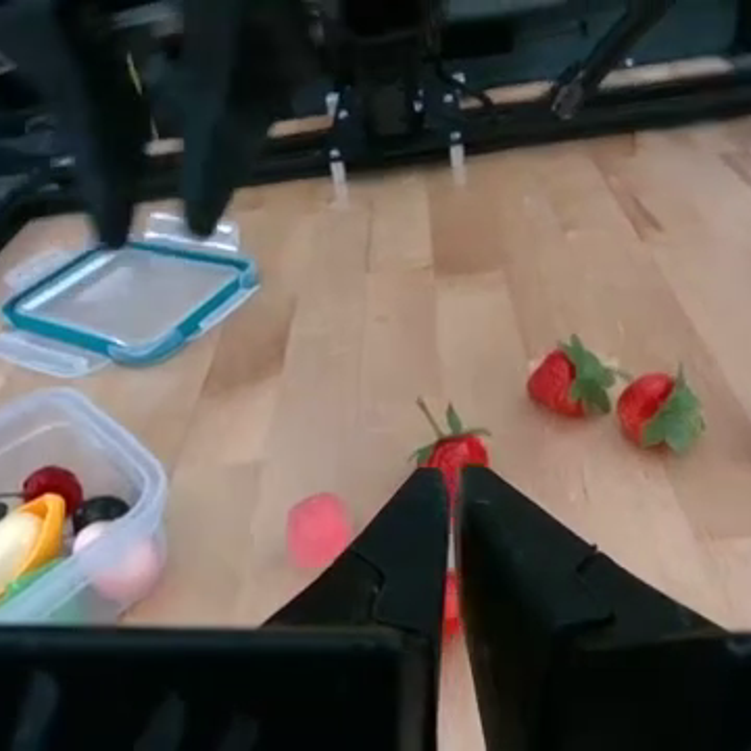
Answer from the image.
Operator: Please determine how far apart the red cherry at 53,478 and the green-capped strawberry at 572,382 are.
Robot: Around 0.246 m.
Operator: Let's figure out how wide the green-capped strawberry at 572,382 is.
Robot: 0.040 m wide.
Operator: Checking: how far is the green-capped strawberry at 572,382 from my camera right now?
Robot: I'd say 0.314 m.
